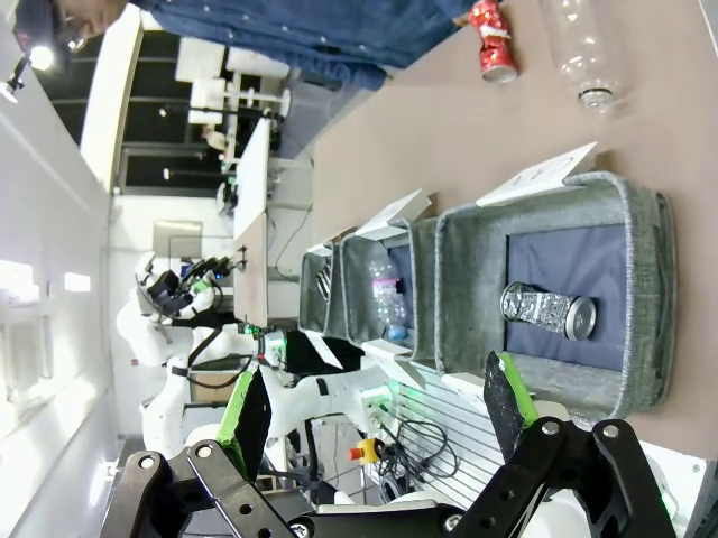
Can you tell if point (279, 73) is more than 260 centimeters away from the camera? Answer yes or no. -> yes
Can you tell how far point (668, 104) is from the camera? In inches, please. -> 12.0 inches
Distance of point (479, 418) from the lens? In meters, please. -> 0.787 meters
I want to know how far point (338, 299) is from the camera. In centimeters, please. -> 90.1 centimeters
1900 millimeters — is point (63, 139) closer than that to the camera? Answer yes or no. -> no
